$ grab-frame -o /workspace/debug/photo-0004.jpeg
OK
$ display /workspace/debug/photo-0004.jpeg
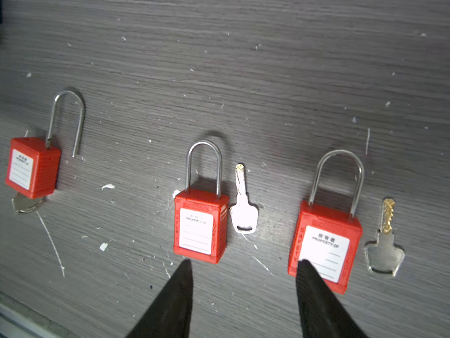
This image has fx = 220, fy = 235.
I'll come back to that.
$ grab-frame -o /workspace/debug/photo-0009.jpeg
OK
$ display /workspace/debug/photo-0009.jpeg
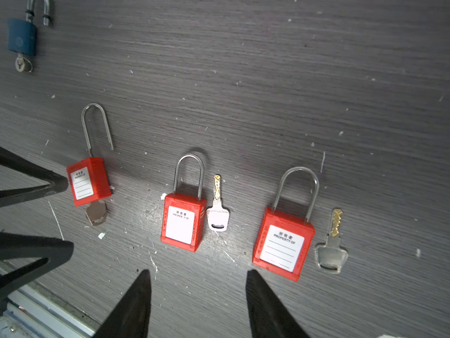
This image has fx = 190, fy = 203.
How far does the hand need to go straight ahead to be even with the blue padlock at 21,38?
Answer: about 8.5 inches
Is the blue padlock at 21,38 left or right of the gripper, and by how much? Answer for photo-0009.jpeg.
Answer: 8.5 inches to the left
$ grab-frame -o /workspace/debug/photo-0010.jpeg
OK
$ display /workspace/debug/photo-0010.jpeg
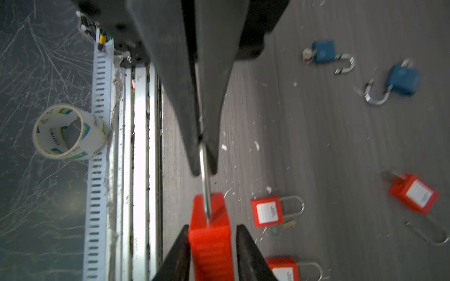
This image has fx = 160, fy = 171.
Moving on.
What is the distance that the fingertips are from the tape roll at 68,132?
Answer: about 14.1 inches
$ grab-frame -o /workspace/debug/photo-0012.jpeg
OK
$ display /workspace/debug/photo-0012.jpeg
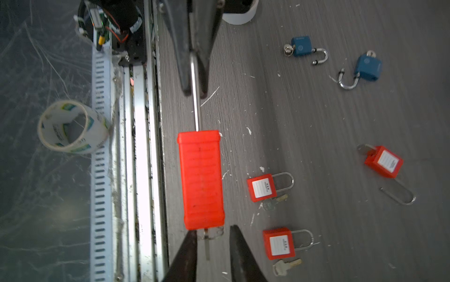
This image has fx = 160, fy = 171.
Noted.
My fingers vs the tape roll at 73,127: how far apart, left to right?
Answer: 11.1 inches to the left
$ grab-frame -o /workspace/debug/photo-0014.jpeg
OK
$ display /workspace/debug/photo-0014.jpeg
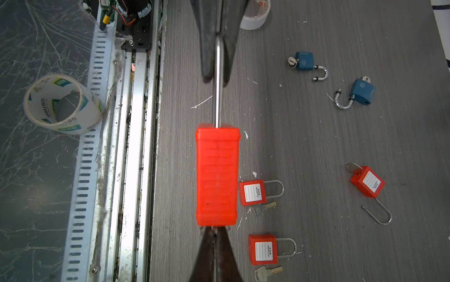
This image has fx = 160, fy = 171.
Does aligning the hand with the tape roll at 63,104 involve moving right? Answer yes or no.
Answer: no
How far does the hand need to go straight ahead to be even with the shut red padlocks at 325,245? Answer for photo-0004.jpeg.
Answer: about 1.4 inches
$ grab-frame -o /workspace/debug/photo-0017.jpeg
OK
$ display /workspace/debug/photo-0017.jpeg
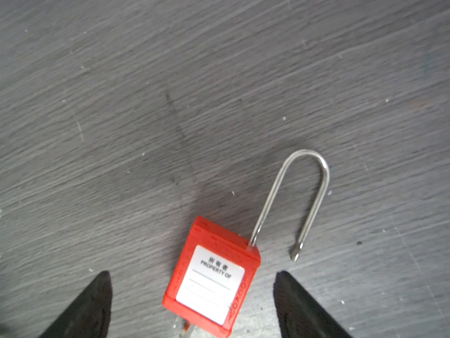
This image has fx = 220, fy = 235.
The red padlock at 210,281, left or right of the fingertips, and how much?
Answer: 0.3 inches to the right
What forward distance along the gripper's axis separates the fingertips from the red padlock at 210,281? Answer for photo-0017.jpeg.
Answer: about 0.5 inches
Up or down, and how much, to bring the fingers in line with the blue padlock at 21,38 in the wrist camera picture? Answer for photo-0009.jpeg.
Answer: 4.7 inches up
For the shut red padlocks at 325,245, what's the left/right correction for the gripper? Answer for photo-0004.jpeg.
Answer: 2.0 inches to the right
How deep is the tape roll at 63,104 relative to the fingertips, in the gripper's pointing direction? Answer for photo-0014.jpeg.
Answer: about 9.3 inches
